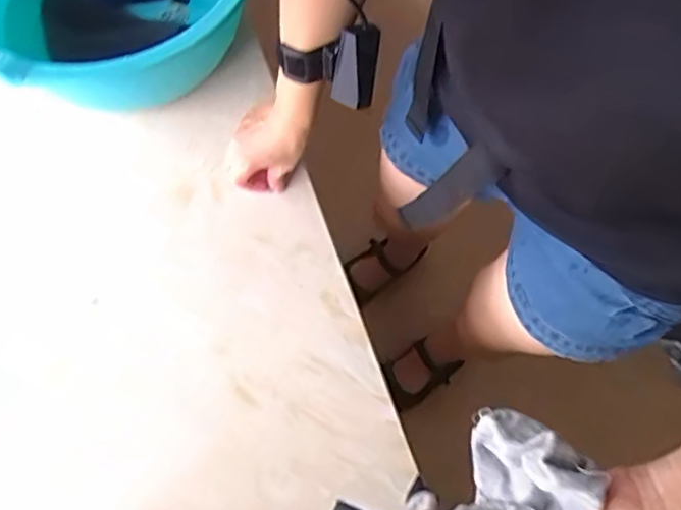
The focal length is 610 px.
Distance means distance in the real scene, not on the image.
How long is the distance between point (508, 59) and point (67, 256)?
1.239 meters

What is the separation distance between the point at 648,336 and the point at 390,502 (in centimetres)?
27.2

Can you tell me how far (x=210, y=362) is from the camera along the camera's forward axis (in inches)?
25.35

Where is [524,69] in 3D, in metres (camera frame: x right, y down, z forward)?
(0.083, -0.086, 0.277)

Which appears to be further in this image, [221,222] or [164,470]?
[221,222]

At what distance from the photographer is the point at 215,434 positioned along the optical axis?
0.618m

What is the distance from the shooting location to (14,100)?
133.0cm

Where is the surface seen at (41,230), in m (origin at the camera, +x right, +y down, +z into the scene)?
(-0.680, -0.058, 1.337)

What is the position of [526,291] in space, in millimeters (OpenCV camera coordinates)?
(183, 33, 634)

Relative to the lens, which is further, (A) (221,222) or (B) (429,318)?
(B) (429,318)

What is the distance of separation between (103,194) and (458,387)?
912mm

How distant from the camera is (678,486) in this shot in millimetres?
298

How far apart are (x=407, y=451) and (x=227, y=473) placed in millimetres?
172

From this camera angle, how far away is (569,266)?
0.563m

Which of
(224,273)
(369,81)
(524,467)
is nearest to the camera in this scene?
(524,467)

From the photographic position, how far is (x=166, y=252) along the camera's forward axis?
0.671 m

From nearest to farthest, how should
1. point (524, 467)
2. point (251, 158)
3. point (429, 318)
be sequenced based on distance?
1. point (524, 467)
2. point (251, 158)
3. point (429, 318)

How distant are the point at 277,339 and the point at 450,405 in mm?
685

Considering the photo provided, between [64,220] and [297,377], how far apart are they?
39.11 inches

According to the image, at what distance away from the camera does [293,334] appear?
0.646m

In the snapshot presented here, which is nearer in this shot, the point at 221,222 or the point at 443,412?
the point at 221,222

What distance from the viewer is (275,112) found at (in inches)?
23.24

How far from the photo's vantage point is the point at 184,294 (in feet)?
2.174
